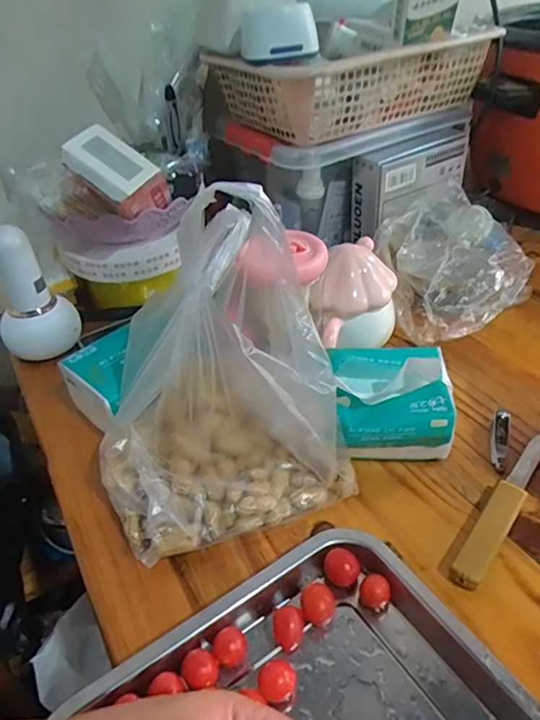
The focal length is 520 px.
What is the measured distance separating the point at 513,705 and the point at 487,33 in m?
0.666

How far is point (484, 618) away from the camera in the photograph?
1.153 ft

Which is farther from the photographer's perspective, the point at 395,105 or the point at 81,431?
the point at 395,105

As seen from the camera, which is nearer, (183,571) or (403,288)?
(183,571)

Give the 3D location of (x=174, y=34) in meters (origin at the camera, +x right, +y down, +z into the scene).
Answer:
(-0.121, -0.411, 0.657)

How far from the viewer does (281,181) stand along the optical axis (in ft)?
2.139

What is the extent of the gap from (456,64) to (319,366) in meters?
0.476

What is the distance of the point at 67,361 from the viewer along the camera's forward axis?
1.647 ft

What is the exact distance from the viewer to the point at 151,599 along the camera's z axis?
1.246ft

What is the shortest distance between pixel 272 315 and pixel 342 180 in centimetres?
33.7

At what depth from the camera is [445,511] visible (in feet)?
1.371

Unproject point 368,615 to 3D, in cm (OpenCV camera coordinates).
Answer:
(7.0, 18.3, 37.1)

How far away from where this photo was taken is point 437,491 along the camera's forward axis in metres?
0.433

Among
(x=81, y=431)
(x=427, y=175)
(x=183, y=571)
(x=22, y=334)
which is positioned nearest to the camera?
(x=183, y=571)

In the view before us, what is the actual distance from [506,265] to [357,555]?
382mm

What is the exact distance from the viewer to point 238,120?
668mm

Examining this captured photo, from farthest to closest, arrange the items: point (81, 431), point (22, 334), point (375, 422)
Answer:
point (22, 334), point (81, 431), point (375, 422)

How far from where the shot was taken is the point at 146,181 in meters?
0.518

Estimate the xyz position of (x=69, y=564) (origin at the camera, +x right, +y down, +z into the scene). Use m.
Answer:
(-0.276, 0.282, 0.716)

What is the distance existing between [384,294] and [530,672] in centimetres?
33.9

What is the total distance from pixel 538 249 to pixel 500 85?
220 mm

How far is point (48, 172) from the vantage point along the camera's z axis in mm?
560

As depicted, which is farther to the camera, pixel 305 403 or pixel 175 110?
pixel 175 110
